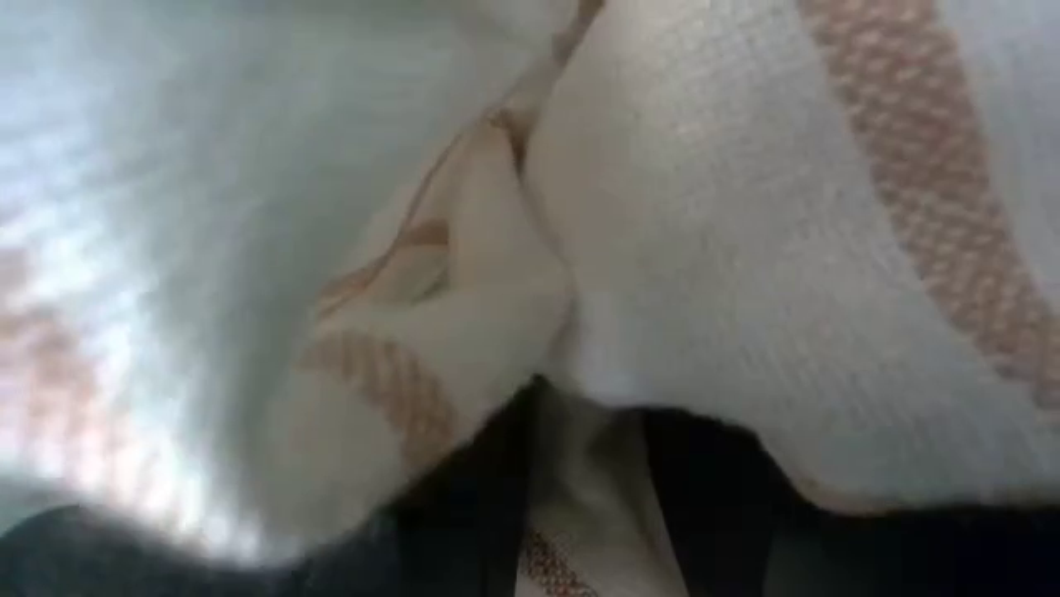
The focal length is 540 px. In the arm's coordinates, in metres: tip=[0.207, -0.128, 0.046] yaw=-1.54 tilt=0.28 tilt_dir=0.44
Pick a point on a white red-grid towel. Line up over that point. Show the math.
White red-grid towel: pixel (578, 481)
Spot straight below the gripper: (584, 397)
Offset right in the image: about 0.000 m
Offset up in the image: about -0.010 m
Image right, in the arm's axes = (cos(yaw), sin(yaw)) = (cos(-1.54), sin(-1.54)) = (0.031, -1.000)
Image up, in the arm's axes = (-sin(yaw), cos(yaw)) = (1.000, 0.031)
Move = offset right * image right + offset up * image up = 0.000 * (0.031, -1.000) + (-0.010) * (1.000, 0.031) = (-0.010, 0.000) m
Goal = tip + move = (0.207, -0.128) + (-0.010, 0.000) = (0.197, -0.128) m
Length of the move = sqrt((-0.010)^2 + 0.000^2) = 0.010 m
Lined up before the move (within 0.02 m)? 0.010 < 0.02, so yes
